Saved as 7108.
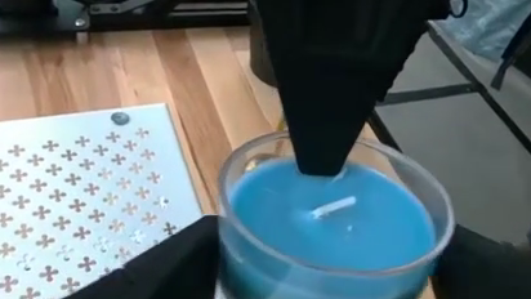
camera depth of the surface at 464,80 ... 203 cm
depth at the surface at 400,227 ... 10 cm
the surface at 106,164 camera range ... 23 cm
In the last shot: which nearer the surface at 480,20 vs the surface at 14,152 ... the surface at 14,152
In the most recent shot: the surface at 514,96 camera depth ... 203 cm
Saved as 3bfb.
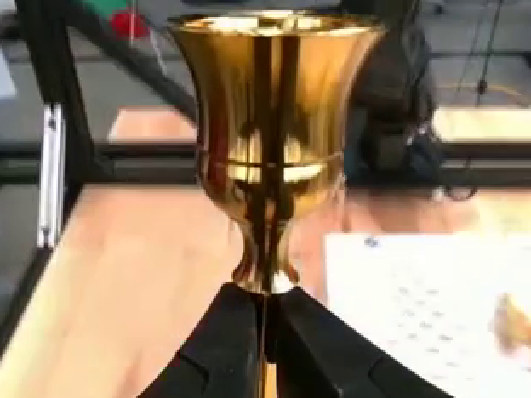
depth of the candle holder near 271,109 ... 8 cm
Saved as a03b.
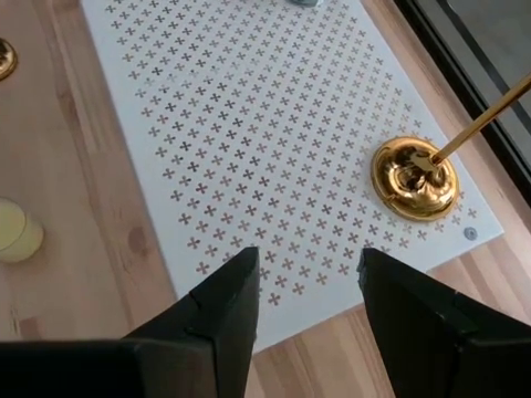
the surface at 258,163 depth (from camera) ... 24 cm
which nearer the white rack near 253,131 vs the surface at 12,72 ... the white rack near 253,131
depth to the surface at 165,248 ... 21 cm
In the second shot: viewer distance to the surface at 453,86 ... 259 cm
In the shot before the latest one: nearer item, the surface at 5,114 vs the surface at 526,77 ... the surface at 5,114
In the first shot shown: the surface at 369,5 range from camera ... 9 cm
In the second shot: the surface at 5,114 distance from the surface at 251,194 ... 109 cm
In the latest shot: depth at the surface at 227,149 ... 24 cm
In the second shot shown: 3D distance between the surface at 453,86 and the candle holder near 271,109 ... 269 cm
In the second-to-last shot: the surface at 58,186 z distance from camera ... 61 cm
